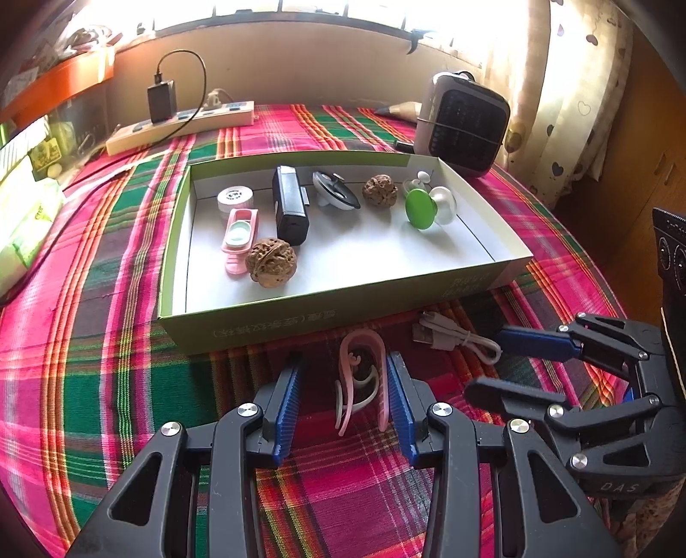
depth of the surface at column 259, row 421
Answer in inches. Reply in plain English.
2.9 inches, roughly.
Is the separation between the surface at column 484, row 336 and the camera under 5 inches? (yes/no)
No.
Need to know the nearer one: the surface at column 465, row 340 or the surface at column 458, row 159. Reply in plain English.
the surface at column 465, row 340
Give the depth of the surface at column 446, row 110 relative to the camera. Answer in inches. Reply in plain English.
I'd estimate 9.4 inches.
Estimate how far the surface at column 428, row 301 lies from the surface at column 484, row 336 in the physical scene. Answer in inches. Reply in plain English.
About 1.9 inches apart.
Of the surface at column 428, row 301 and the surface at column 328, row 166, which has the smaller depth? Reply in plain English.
the surface at column 428, row 301
